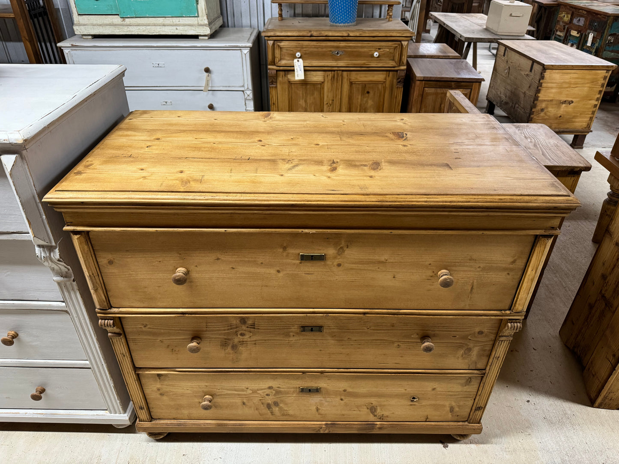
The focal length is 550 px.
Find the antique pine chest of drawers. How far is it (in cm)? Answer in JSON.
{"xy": [309, 267], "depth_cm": 122.0}
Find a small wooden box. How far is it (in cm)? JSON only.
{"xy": [548, 86], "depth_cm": 302.7}
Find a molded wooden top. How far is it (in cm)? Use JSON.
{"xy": [312, 162], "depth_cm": 123.8}
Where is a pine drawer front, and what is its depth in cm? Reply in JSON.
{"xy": [312, 280], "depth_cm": 123.8}
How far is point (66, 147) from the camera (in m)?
1.23
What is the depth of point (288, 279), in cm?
123.7
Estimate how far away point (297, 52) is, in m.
2.49
